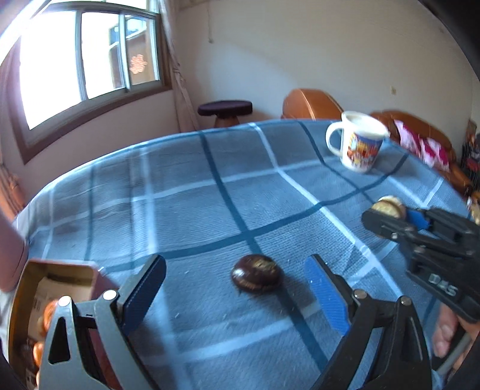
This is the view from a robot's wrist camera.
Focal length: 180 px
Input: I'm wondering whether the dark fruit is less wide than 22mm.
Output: no
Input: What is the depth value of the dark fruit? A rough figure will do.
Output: 135mm
